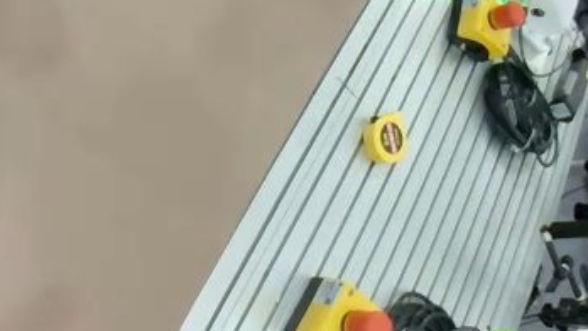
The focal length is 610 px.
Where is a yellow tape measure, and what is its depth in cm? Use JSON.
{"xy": [384, 134], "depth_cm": 74.6}
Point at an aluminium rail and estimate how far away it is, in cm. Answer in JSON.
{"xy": [438, 162], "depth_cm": 83.2}
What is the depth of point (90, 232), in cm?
39.3
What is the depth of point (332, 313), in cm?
63.1
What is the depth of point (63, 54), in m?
0.38
